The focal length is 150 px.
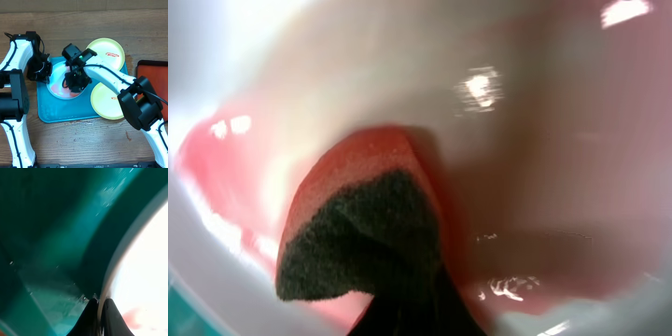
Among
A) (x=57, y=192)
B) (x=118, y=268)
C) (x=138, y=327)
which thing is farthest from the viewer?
(x=138, y=327)

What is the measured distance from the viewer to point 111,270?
8.8 centimetres

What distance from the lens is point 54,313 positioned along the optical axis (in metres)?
0.101

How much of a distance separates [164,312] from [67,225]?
0.113 metres

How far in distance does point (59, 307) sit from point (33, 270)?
3.4 centimetres

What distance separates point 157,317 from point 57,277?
0.097 m

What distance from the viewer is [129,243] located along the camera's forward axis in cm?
8.0

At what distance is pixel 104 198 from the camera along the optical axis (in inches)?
2.49

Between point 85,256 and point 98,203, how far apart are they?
1.08 inches

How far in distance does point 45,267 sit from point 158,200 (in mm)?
64

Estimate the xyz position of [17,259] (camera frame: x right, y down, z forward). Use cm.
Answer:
(-3.1, 0.3, 7.4)

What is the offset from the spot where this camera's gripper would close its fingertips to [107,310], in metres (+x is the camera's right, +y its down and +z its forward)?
(0.003, -0.005, -0.019)

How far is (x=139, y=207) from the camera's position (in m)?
0.070

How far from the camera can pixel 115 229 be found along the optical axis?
0.074m

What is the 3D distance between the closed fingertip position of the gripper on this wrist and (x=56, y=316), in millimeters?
30

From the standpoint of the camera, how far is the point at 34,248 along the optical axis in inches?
2.81

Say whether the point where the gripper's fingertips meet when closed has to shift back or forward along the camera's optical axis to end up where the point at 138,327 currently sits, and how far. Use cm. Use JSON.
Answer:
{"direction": "forward", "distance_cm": 3.2}

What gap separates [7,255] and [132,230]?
60 mm

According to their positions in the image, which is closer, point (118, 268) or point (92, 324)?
point (92, 324)

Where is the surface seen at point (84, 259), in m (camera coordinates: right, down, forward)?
(0.000, 0.004, 0.079)

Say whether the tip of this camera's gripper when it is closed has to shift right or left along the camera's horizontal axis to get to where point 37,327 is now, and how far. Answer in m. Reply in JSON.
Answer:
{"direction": "left", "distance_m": 0.039}

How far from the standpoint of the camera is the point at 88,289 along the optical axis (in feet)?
0.303

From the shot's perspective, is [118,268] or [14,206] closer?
[14,206]

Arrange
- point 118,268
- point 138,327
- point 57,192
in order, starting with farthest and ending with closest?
point 138,327 > point 118,268 > point 57,192

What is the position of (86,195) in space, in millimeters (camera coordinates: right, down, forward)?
(1, -23, 61)

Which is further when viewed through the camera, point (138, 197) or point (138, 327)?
point (138, 327)

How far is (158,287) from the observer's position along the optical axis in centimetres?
10.5
